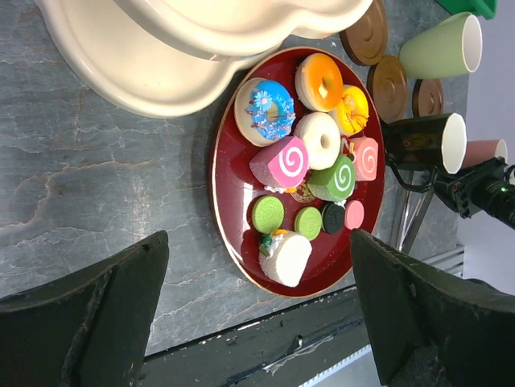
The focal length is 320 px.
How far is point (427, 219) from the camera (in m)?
0.655
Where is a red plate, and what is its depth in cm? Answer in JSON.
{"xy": [235, 187], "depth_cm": 33.9}
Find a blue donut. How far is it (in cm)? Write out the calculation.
Pixel: (269, 93)
Edge pixels: (263, 136), (279, 83)
Span in the image = √((279 − 263)² + (136 − 83)²) = 55 px
Physical span ≈ 5.8 cm
Depth = focal length × physical span / span in the image = 320 × 5.8 / 55 = 33.7 cm
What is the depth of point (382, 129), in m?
0.494
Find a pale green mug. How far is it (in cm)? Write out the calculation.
Pixel: (447, 50)
Edge pixels: (435, 26), (448, 76)
Span in the image = √((448 − 435)² + (76 − 26)²) = 52 px
Physical span ≈ 7.9 cm
Depth = focal length × physical span / span in the image = 320 × 7.9 / 52 = 48.6 cm
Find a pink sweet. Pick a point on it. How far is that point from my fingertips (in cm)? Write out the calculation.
Where the fingertips would meet: pixel (257, 236), depth ≈ 14.9 cm
Pink sweet: pixel (279, 167), depth ≈ 33.1 cm
Ahead = object depth − fingertip depth = 33.1 − 14.9 = 18.2 cm
Right of the fingertips ≈ 2.0 cm
Down from the fingertips ≈ -4.8 cm
Total distance = √(ahead² + right² + down²) = √(18.2² + 2.0² + (-4.8)²) = 18.9 cm
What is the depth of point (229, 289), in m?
0.352
